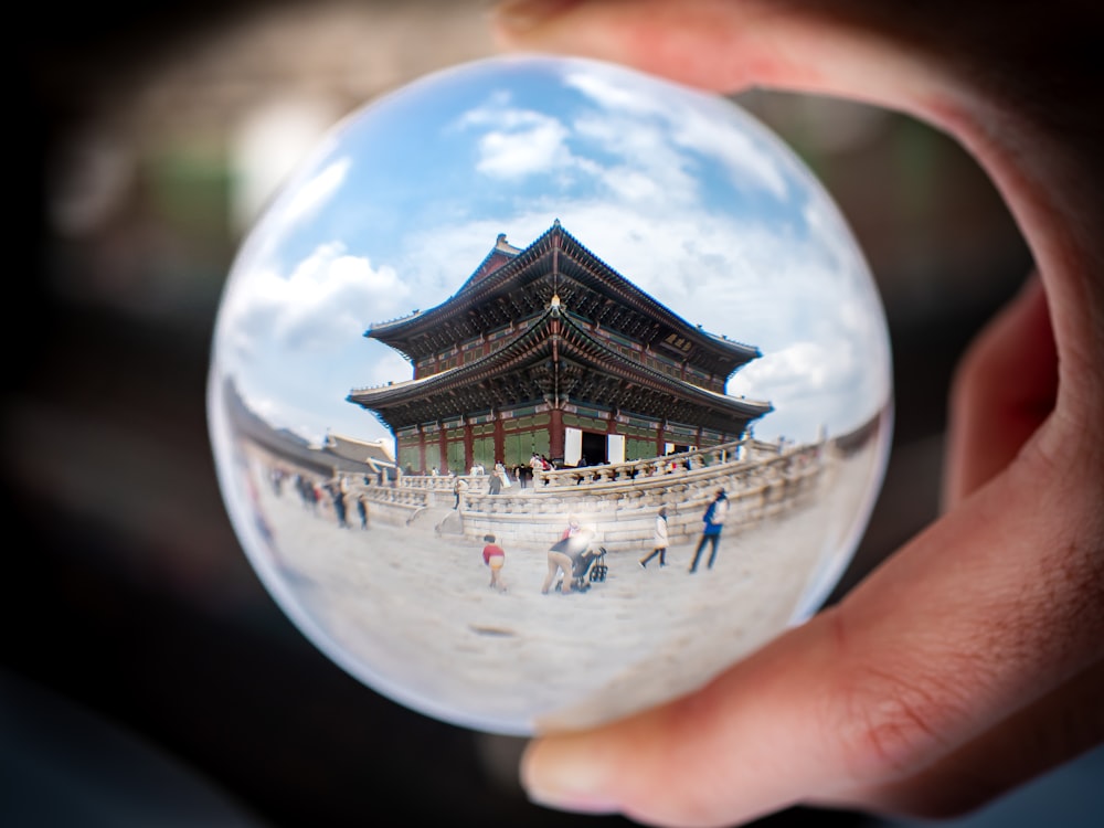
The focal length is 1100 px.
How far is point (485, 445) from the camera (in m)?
0.119
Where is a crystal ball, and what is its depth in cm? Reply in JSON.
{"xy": [550, 392], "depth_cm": 11.9}
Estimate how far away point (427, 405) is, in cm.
12.2
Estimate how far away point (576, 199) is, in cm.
12.3
